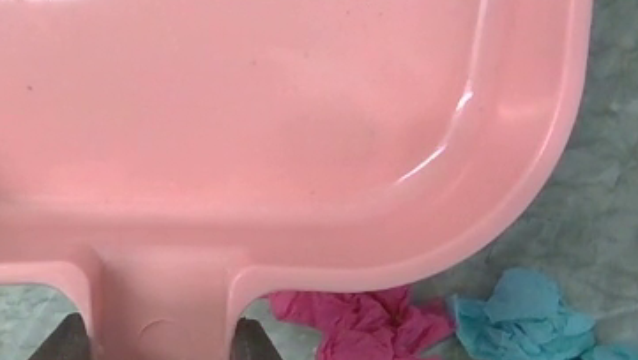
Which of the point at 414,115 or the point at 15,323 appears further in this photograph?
the point at 15,323

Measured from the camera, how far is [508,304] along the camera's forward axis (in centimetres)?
24.8

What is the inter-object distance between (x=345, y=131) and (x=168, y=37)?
1.53 inches

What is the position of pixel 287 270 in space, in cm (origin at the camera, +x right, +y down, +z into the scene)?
(-0.6, 1.6, 13.2)

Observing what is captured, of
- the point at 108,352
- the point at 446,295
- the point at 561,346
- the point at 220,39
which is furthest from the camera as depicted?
the point at 446,295

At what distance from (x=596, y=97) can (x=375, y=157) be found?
0.15 metres

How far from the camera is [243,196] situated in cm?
15.3

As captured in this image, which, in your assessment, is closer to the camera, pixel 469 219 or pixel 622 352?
pixel 469 219

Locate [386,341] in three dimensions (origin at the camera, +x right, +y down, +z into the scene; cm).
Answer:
(2.0, 5.0, 23.8)

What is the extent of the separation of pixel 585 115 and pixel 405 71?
14.4 cm

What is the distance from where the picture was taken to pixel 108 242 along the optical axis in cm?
13.3

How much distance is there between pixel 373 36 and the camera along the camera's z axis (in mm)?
152

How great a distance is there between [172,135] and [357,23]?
4.1 cm

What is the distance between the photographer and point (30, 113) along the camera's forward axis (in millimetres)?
145

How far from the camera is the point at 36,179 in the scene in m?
0.15

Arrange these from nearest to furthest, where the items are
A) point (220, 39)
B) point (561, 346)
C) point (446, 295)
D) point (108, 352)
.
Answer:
point (108, 352) → point (220, 39) → point (561, 346) → point (446, 295)

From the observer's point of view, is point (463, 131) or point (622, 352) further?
point (622, 352)

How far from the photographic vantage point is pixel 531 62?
0.14 metres

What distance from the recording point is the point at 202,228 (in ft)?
0.47

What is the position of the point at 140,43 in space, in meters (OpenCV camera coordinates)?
(-0.035, -0.026, 0.147)

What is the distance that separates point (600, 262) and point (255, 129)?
16.3 cm

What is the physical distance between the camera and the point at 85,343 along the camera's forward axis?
12.0 cm

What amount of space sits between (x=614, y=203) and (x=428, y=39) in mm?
147
